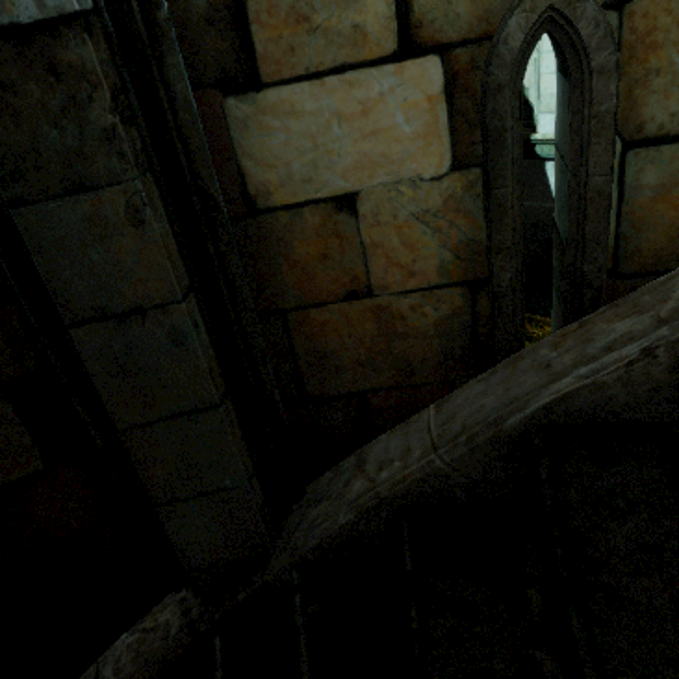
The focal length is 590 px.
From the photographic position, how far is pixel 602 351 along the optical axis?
174cm

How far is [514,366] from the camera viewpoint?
1.98 m

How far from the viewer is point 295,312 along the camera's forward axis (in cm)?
216

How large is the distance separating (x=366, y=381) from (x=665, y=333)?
1057 millimetres

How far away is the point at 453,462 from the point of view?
194 cm

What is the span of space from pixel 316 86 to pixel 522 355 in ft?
3.52

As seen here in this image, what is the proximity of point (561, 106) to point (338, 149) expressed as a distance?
2.41 ft

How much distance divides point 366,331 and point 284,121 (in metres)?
0.79

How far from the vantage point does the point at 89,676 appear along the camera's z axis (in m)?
2.57

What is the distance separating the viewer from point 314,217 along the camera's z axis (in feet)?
6.48

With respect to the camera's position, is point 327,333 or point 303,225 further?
point 327,333

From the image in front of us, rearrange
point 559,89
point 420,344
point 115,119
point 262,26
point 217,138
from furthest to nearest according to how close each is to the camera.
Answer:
1. point 420,344
2. point 559,89
3. point 217,138
4. point 262,26
5. point 115,119

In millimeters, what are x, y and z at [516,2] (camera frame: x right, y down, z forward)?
(474, -902, 1635)

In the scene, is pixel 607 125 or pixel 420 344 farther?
pixel 420 344

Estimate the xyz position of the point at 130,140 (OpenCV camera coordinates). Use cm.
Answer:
(-51, -49, 145)

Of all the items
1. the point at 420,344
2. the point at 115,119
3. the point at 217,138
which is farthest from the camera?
the point at 420,344

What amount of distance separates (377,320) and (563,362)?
0.66 meters

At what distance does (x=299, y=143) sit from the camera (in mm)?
1851

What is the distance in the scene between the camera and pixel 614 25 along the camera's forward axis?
1651 mm

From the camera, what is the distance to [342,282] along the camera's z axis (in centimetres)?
210

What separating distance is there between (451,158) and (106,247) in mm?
1067

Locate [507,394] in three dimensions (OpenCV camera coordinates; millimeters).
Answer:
(531, 178, 1904)
